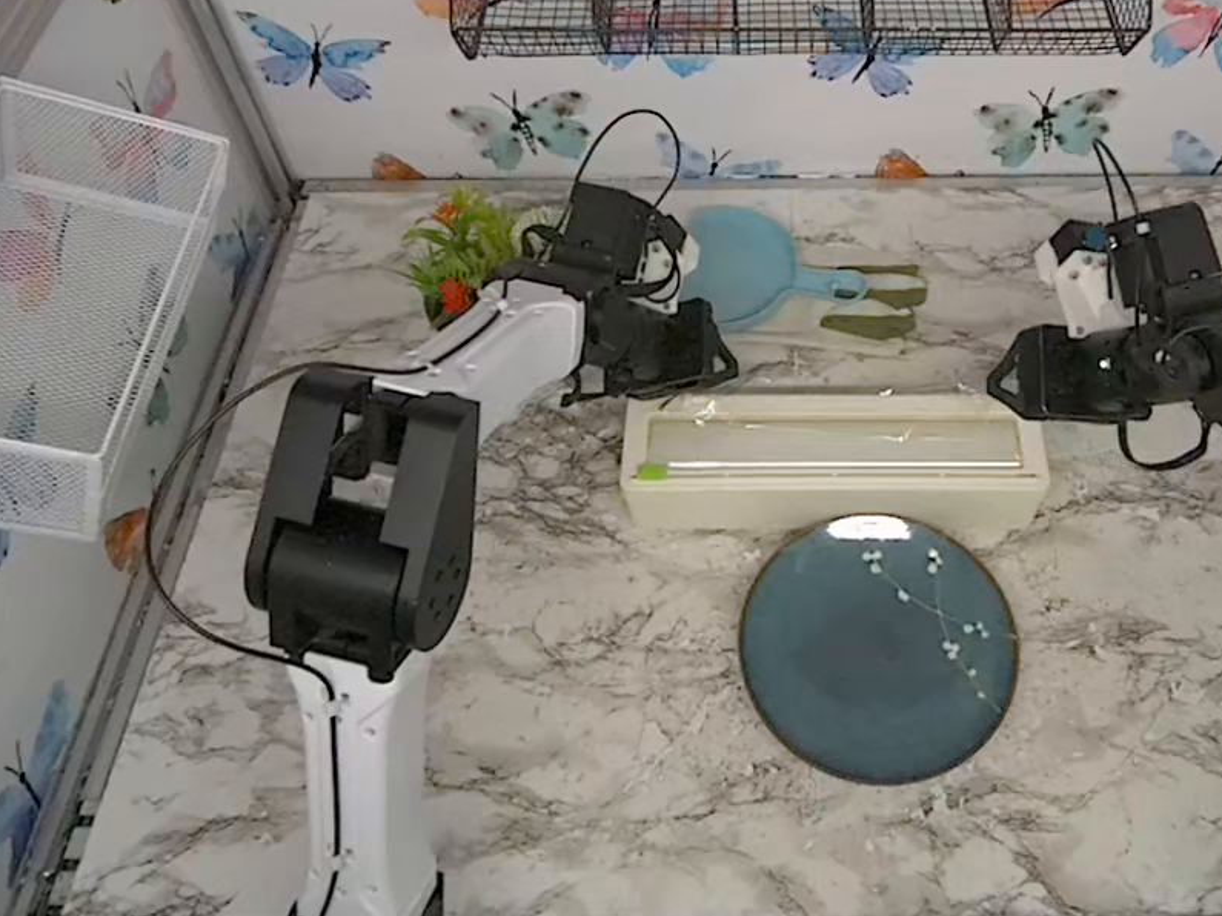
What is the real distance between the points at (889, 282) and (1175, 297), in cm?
44.1
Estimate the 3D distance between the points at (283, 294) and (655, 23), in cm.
45.8
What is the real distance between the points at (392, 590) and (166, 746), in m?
0.462
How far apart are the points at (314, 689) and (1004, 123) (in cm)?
87.8
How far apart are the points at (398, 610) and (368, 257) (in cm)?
68.9
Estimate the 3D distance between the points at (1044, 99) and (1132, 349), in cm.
49.0
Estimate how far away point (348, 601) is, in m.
0.552
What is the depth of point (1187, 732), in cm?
87.1
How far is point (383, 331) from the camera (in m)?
1.113
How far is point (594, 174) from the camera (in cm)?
127.4
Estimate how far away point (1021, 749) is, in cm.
86.5
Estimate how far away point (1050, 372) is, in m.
0.817
